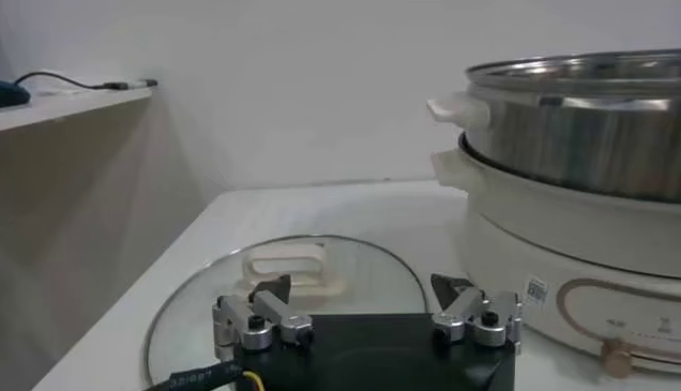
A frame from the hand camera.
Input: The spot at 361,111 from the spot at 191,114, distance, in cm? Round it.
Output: 31
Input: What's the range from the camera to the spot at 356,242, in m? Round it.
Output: 0.48
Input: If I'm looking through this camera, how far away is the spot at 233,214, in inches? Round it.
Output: 24
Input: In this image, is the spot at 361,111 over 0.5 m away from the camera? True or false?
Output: true
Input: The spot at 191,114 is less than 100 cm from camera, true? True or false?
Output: true
